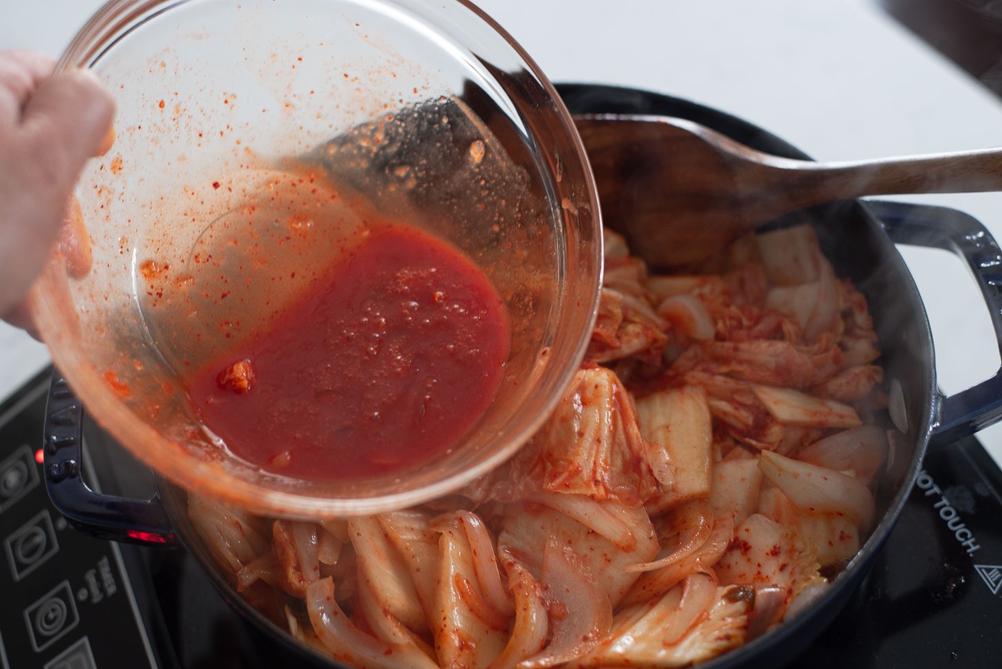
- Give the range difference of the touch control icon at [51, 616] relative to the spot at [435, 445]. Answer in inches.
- 2.2 in
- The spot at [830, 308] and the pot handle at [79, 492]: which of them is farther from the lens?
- The spot at [830, 308]
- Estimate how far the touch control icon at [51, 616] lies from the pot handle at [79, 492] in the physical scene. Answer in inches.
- 3.2 in
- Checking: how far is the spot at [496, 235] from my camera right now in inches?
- 16.7 in
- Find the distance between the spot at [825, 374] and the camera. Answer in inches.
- 17.6 in
